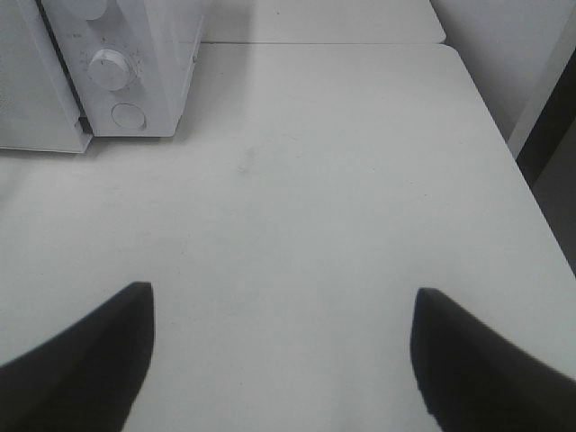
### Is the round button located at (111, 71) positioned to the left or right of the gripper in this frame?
Left

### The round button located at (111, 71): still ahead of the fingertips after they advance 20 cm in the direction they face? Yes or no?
Yes

